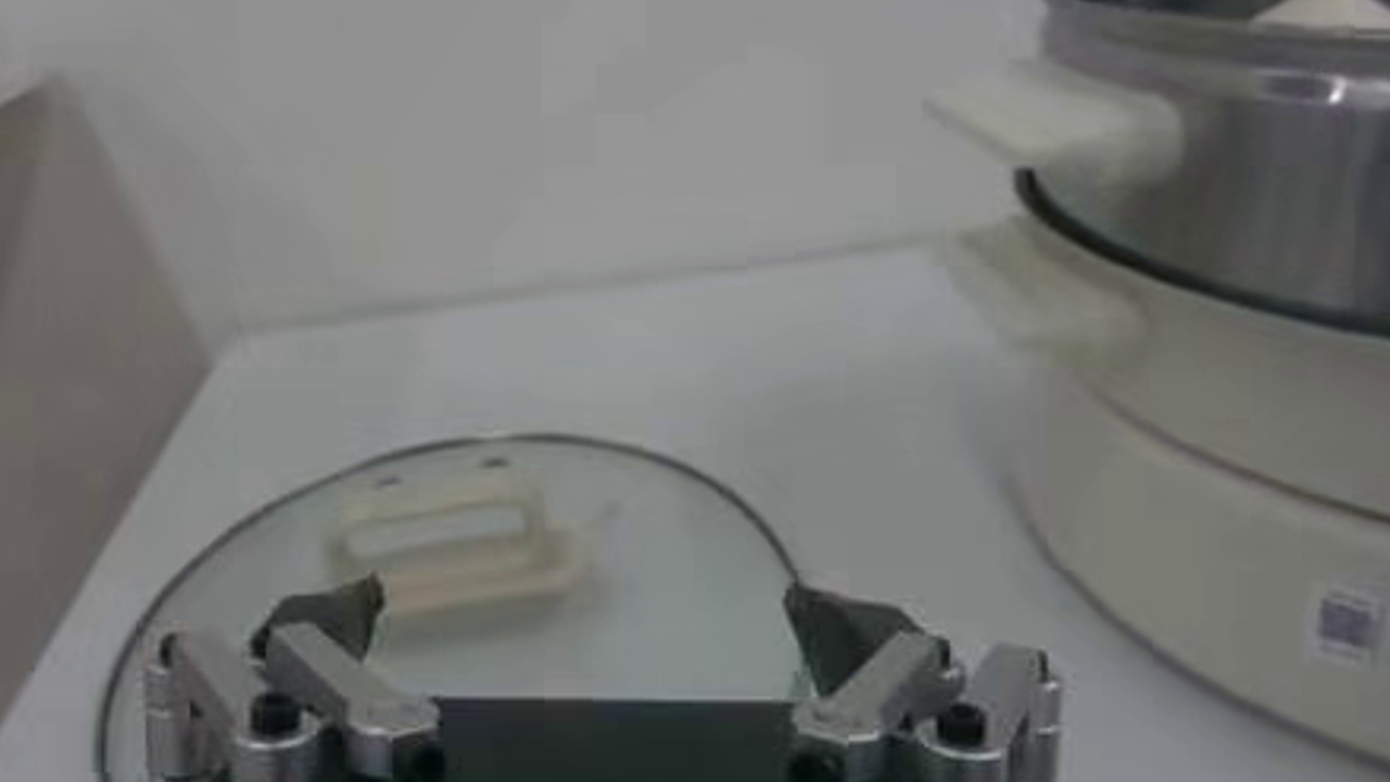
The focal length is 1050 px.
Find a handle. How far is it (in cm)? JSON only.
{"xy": [1084, 128], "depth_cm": 28.8}
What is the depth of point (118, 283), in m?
0.72
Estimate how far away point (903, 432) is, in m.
0.51
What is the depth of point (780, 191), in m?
0.69
